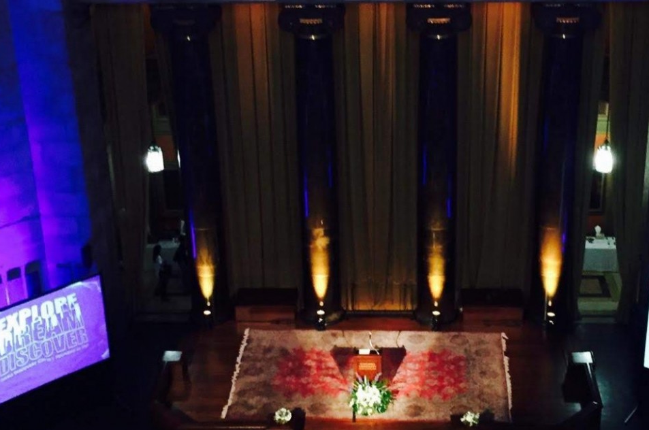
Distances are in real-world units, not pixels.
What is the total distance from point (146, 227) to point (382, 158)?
4472 millimetres

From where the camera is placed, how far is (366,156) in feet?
60.5

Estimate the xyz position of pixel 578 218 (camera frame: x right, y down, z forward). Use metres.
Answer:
(4.32, 0.06, 17.93)

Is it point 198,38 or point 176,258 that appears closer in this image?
point 198,38

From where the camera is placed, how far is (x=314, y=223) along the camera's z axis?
711 inches

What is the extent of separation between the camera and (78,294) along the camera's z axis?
16263 mm

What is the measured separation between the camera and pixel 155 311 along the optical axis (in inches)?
779

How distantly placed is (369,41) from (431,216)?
3.11 meters

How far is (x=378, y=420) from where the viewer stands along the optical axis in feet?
53.0

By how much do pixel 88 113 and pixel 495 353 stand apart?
7.78 m

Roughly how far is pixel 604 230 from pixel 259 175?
6.67 meters

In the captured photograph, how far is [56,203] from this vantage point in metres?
17.4

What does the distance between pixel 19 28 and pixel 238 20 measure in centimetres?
347

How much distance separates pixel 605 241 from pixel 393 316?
5140 millimetres

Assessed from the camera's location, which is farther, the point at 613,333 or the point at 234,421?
the point at 613,333

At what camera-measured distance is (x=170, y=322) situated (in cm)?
1949

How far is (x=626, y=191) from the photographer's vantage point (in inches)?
710

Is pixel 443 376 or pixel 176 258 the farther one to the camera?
pixel 176 258

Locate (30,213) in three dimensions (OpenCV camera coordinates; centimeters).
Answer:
(-470, -4, 1729)

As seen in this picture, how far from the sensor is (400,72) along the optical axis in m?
17.7

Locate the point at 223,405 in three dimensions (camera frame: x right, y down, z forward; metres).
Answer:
(-1.57, 2.96, 16.90)
